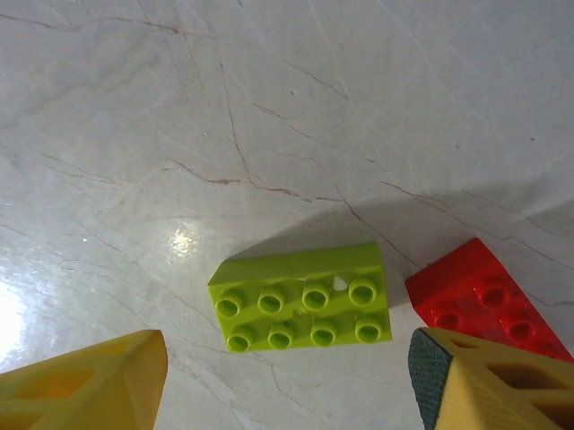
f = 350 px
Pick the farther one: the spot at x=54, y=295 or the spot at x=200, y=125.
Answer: spot at x=54, y=295
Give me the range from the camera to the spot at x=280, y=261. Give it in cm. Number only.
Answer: 13.6
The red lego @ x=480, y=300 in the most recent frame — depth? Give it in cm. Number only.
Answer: 11.2
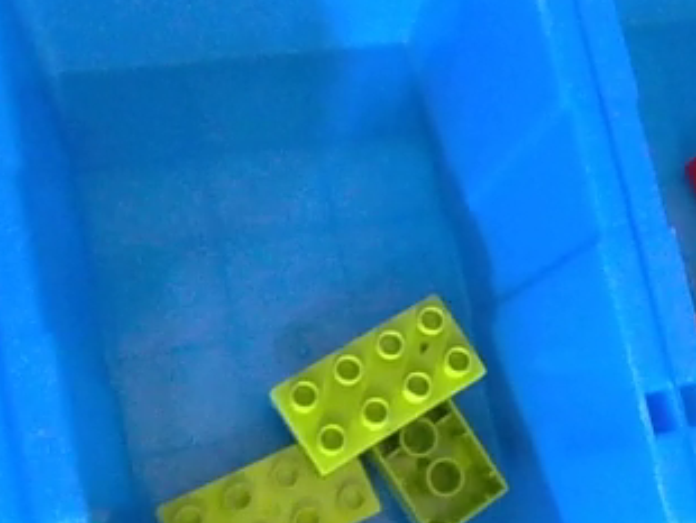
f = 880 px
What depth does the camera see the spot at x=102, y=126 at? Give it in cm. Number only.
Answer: 32.2
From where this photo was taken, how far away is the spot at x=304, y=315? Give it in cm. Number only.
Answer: 31.6
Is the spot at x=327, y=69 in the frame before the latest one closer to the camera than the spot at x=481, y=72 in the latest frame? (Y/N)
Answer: Y
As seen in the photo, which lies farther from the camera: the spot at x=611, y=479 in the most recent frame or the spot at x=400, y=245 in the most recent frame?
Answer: spot at x=400, y=245 in the most recent frame
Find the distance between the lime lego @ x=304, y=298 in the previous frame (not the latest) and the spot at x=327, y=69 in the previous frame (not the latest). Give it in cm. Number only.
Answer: 7.7
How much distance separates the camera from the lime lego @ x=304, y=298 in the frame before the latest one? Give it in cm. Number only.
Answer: 12.1
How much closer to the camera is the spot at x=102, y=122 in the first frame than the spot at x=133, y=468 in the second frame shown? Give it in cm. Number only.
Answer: 16.0
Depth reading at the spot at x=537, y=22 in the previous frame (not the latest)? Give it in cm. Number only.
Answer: 10.3
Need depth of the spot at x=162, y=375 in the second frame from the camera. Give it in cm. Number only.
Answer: 30.3
